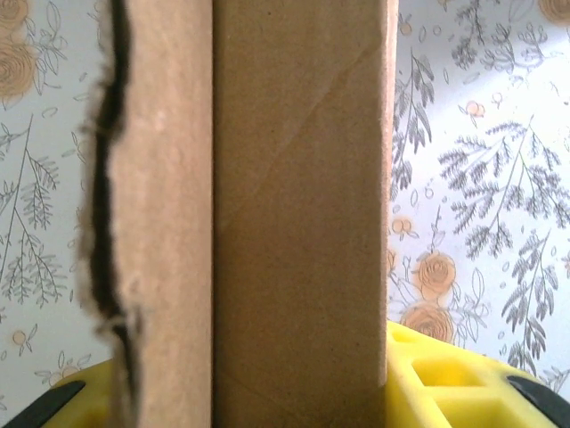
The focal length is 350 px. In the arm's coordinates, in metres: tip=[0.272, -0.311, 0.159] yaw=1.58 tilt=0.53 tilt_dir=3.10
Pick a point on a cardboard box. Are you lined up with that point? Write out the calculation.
Cardboard box: at (304, 69)
Spot straight below the gripper: (294, 341)
Error right in the image ≈ 0.003 m
Error up in the image ≈ 0.058 m
Image right, in the arm's axes = (cos(yaw), sin(yaw)) = (cos(1.58), sin(1.58)) = (-0.009, 1.000)
Image up, in the arm's axes = (-sin(yaw), cos(yaw)) = (-1.000, -0.009)
Move = error right × image right + error up × image up = 0.003 × (-0.009, 1.000) + 0.058 × (-1.000, -0.009) = (-0.058, 0.002) m
Goal = tip + move = (0.272, -0.311) + (-0.058, 0.002) = (0.214, -0.309) m
Distance to move = √((-0.058)² + 0.002²) = 0.058 m
Lined up (within 0.02 m)? 0.058 ≥ 0.02, so no
